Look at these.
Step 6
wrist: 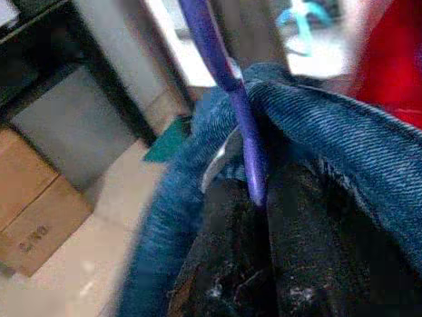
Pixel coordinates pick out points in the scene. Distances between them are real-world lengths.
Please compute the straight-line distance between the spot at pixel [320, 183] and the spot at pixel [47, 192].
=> 1306 mm
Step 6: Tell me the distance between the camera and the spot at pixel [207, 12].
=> 70 mm
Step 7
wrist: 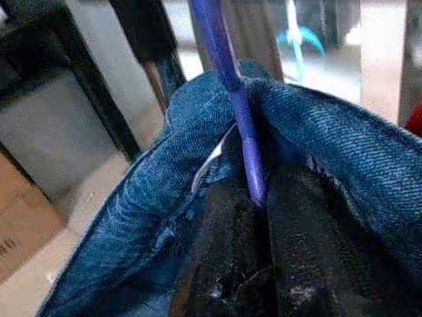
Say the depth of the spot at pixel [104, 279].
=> 117 mm
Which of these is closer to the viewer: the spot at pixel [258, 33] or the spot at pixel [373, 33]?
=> the spot at pixel [373, 33]
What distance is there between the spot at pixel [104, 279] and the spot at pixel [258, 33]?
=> 843 mm
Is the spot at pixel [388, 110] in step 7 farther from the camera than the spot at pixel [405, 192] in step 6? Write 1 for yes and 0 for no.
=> 1
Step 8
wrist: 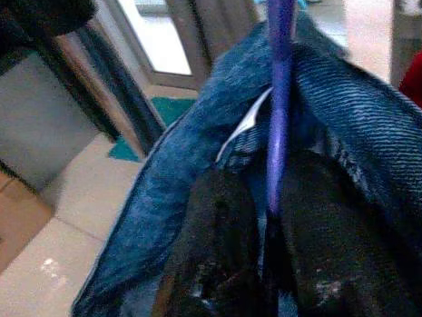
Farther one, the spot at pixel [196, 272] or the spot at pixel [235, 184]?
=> the spot at pixel [235, 184]
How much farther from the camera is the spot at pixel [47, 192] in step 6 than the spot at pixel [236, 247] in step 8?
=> 1194 mm
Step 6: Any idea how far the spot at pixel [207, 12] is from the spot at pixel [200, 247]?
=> 45 mm
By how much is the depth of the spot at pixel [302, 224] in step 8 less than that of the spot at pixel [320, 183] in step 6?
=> 24 mm
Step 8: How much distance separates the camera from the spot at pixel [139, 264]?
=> 126 mm
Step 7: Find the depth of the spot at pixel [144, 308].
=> 124 mm
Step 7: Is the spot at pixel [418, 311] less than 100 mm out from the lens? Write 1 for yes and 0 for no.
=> 1
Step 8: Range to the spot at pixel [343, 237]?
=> 59 mm
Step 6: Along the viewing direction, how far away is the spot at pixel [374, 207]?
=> 83 mm
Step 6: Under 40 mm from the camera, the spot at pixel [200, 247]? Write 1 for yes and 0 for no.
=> 0
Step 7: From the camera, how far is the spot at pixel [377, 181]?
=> 75 mm
